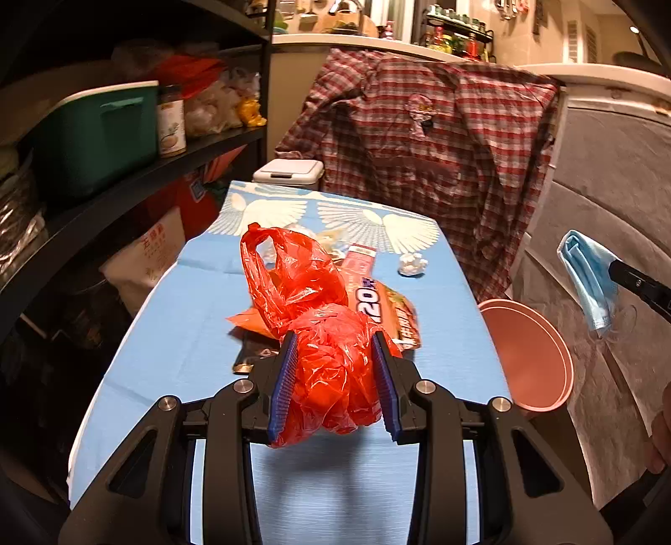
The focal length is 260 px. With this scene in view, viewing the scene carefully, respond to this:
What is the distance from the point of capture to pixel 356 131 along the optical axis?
2.508 ft

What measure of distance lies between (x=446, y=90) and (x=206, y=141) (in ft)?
2.236

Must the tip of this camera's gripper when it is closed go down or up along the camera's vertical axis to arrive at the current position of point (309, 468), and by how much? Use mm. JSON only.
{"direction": "down", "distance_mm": 126}

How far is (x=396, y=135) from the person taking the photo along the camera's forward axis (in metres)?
0.735

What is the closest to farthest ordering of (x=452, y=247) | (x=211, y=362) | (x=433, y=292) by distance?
(x=211, y=362) → (x=433, y=292) → (x=452, y=247)

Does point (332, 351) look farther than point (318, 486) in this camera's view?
No

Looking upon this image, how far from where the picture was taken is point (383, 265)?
1.390ft

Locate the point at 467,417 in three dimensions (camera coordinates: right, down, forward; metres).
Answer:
(0.041, 0.045, 0.064)

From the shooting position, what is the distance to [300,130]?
78.2 cm

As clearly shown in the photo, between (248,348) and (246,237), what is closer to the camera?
(246,237)

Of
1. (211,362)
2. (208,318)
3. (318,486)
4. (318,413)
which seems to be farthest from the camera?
(208,318)

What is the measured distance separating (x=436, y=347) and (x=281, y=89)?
916mm

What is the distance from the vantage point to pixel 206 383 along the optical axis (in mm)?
219

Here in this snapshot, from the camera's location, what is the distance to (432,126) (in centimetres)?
64.5

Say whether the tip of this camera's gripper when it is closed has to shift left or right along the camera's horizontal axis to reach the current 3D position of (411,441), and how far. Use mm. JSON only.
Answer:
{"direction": "right", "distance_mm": 22}

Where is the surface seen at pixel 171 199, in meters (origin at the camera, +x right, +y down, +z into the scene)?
(-0.390, -0.174, 0.505)

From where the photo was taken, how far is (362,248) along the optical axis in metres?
0.364

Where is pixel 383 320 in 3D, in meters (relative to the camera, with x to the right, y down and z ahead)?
(0.047, 0.047, 0.253)

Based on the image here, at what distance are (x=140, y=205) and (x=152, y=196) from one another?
1.36 inches

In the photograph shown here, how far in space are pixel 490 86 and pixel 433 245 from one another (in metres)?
0.482

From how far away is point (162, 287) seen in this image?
312 mm

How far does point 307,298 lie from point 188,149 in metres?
0.514

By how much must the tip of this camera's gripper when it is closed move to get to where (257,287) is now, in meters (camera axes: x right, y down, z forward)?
(-0.047, -0.026, 0.021)

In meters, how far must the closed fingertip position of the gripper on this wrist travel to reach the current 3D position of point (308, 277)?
0.039

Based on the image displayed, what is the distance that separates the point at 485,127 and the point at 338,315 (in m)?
0.665

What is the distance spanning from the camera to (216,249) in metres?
0.389
